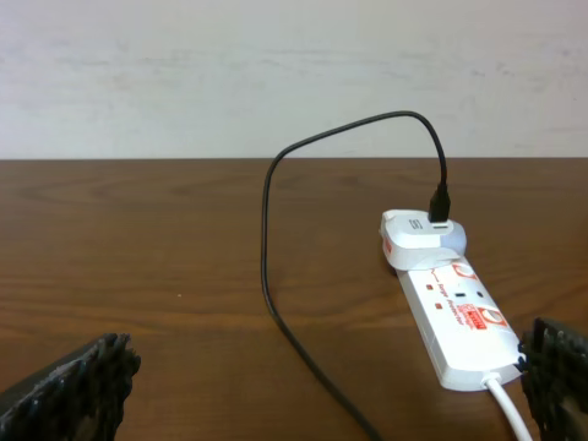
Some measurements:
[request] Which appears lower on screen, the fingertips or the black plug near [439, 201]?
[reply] The fingertips.
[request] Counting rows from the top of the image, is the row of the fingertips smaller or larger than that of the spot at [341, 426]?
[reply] Smaller.
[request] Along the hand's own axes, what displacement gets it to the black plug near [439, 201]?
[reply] 10.6 centimetres right / 5.9 centimetres down / 24.9 centimetres forward.
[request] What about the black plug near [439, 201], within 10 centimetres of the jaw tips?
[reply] No.
